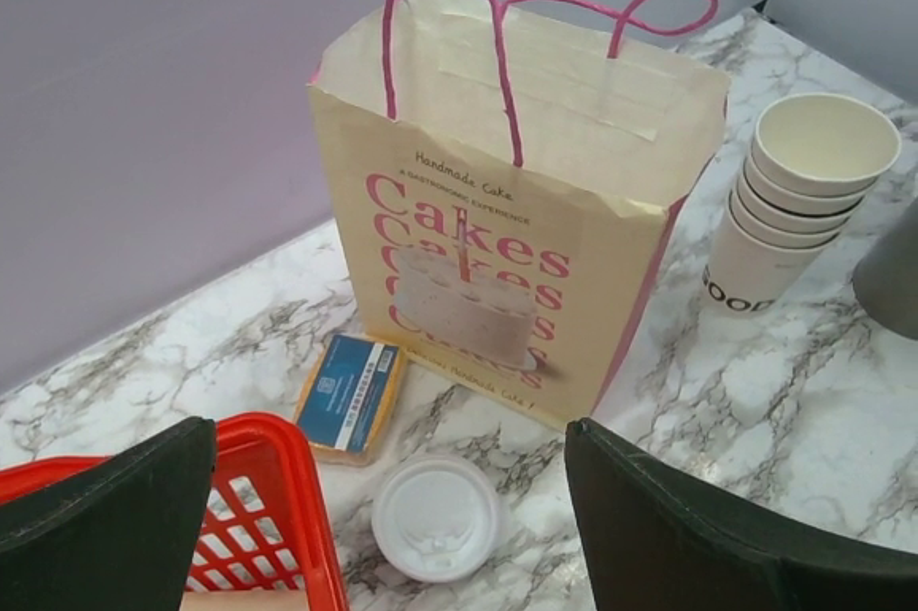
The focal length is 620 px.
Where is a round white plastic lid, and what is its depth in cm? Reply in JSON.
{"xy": [435, 514], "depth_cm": 45.5}
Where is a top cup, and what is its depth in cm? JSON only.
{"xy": [820, 145], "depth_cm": 45.3}
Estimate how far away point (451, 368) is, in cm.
53.3
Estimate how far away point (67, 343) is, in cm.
59.1
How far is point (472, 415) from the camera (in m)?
0.53
